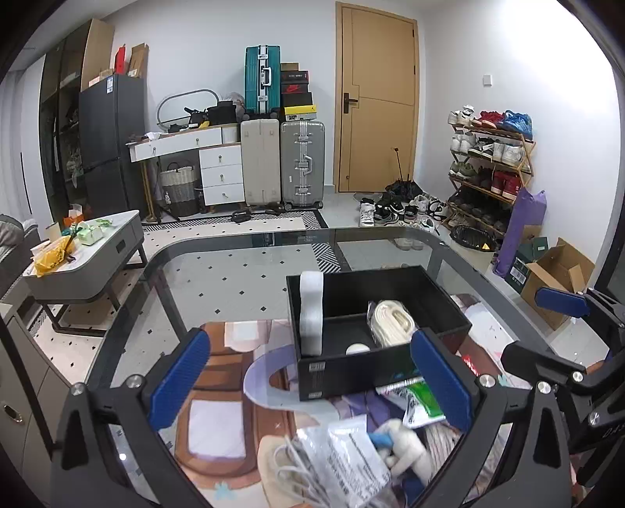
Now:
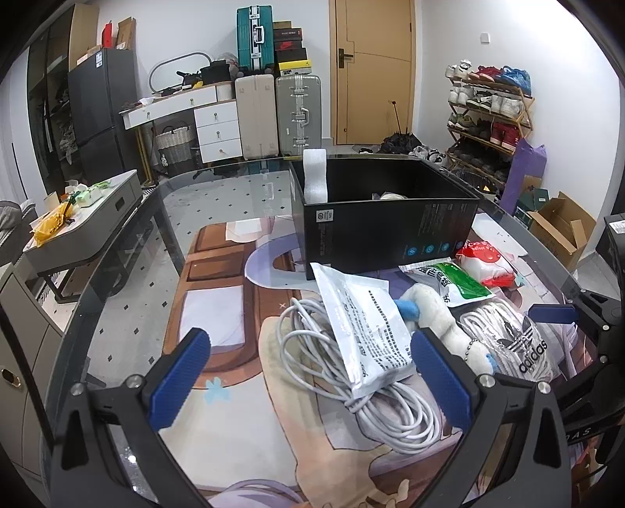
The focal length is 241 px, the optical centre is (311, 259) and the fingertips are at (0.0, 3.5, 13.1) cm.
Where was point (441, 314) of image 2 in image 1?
[413, 447]
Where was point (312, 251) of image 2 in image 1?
[305, 385]
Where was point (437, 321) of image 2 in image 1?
[409, 452]
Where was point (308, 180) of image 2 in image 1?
[304, 306]
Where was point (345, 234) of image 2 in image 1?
[335, 375]
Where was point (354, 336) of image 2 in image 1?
[338, 482]
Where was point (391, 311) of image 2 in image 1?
[368, 451]
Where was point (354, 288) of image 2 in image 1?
[337, 435]
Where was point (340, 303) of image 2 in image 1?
[325, 456]
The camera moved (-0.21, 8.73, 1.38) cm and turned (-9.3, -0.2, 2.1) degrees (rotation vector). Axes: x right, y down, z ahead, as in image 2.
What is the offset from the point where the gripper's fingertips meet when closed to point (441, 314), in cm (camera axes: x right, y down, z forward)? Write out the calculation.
Same point in image 1: (413, 447)
Lens distortion: too large to triangulate
Depth ≈ 13.7 cm
Right of the camera ≈ 8.5 cm
Down from the camera ≈ 3.6 cm
Offset = (right, down, depth) - fingertips = (8.5, 3.6, 13.7) - (0.0, 3.5, 13.1) = (8.5, 0.1, 0.6) cm
Between the fingers? no
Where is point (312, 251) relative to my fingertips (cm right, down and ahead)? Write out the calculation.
Same point in image 1: (305, 385)
Lens distortion: too large to triangulate
Depth ≈ 19.4 cm
Right of the camera = (x - centre x) * depth / focal length = (312 - 311) * 19.4 / 241 = 0.1 cm
Down from the camera = (y - centre y) * depth / focal length = (251 - 259) * 19.4 / 241 = -0.6 cm
Offset = (right, down, depth) - fingertips = (0.1, -0.6, 19.4) - (0.0, 3.5, 13.1) = (0.1, -4.1, 6.3) cm
Between the fingers? no
